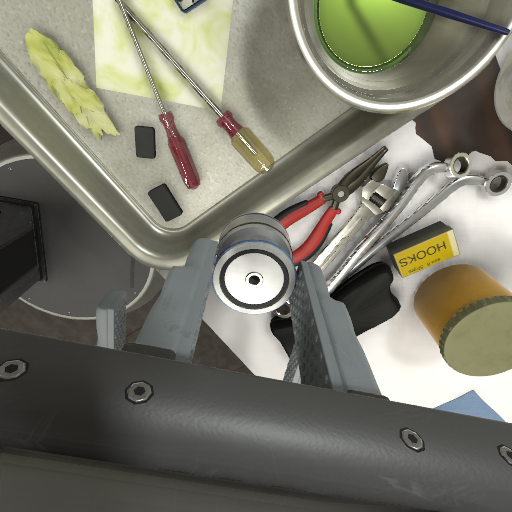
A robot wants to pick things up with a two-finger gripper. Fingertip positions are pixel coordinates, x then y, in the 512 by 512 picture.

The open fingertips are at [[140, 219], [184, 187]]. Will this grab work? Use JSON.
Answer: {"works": false, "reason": "blocked"}

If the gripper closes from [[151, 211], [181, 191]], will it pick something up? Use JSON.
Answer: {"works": true}

